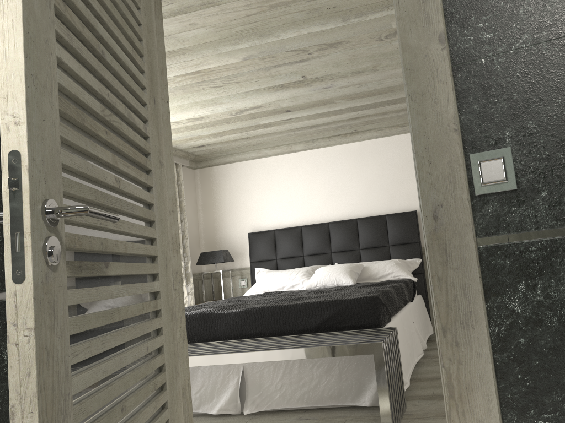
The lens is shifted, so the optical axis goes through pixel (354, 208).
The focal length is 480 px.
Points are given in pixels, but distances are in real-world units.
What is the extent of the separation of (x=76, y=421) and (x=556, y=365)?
122 cm

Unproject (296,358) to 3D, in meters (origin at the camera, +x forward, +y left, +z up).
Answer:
(2.97, 0.36, -0.93)

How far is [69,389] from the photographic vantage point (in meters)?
1.05

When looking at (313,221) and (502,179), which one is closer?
(502,179)

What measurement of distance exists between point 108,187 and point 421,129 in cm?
98

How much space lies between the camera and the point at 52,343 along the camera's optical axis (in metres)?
1.00

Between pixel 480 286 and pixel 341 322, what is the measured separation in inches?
89.1

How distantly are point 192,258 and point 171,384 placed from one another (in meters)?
5.32

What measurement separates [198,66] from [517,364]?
3.53 meters

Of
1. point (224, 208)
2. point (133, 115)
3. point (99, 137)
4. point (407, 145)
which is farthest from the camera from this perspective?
point (224, 208)

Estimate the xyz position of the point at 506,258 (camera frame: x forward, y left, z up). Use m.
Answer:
(1.44, -0.45, -0.15)

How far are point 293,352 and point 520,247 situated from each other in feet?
6.38

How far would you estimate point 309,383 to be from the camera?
3.54 metres

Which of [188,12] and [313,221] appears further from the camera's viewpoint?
[313,221]

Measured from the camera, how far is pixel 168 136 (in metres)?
2.14

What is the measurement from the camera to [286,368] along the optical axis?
3.61 metres

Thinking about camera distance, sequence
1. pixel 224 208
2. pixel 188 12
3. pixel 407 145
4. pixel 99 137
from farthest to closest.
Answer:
pixel 224 208, pixel 407 145, pixel 188 12, pixel 99 137

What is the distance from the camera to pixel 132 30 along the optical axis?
1824mm

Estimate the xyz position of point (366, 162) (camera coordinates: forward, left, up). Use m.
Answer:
(6.64, -0.16, 0.63)

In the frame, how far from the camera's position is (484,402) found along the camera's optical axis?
1.42 meters

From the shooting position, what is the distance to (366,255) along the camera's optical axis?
6381mm

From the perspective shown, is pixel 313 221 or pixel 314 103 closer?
pixel 314 103

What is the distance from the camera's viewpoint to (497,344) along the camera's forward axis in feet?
4.70
